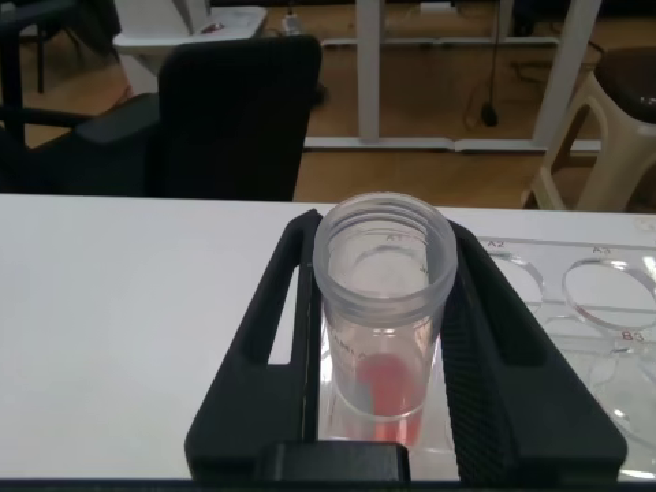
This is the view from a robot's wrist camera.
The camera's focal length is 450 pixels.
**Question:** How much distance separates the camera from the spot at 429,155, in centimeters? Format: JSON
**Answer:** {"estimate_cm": 154.7}

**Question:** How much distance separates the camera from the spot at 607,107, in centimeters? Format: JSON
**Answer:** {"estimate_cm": 91.6}

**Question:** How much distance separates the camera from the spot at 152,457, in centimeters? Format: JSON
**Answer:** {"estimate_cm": 18.6}

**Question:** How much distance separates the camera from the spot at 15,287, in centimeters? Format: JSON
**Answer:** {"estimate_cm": 26.2}

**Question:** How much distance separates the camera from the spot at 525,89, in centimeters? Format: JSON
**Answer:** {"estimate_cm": 184.5}

